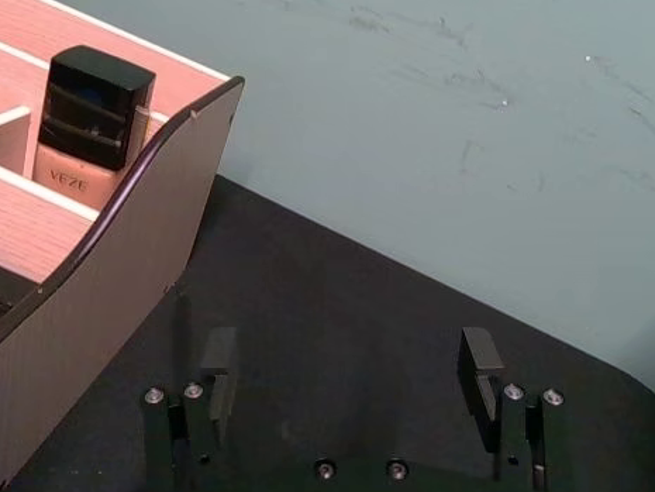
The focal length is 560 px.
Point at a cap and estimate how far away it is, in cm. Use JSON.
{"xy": [96, 90], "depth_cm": 22.3}
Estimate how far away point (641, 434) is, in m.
0.386
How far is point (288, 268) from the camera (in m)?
0.399
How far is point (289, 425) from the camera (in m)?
0.286
